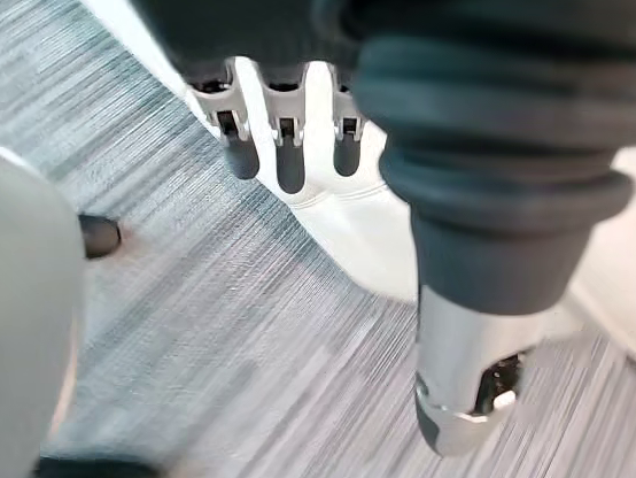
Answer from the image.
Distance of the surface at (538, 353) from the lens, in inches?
33.9 inches from the camera.

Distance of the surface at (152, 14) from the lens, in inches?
2.6 inches from the camera.

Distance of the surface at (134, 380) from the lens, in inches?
20.0 inches from the camera.

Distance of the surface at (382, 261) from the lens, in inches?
19.3 inches from the camera.

